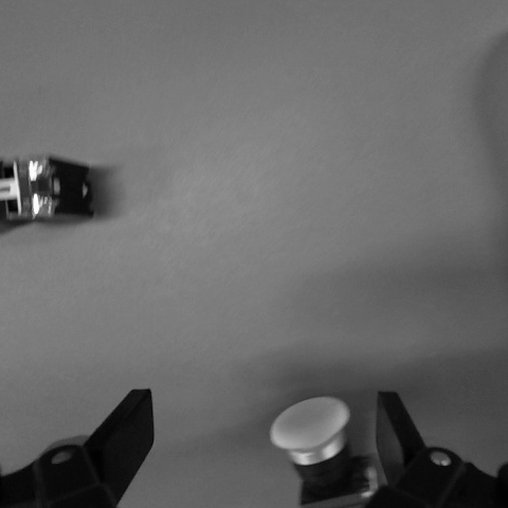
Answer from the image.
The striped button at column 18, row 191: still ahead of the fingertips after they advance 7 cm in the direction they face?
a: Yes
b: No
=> b
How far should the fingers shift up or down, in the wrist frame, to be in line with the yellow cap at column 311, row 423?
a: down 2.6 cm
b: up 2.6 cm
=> a
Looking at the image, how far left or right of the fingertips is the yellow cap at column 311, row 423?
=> Right 1.9 cm
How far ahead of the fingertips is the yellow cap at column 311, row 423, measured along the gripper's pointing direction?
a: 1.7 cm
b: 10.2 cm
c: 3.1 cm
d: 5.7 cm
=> c
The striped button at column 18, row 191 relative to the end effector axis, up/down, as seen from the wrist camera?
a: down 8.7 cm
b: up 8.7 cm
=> b
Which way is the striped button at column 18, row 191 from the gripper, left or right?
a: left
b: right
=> a
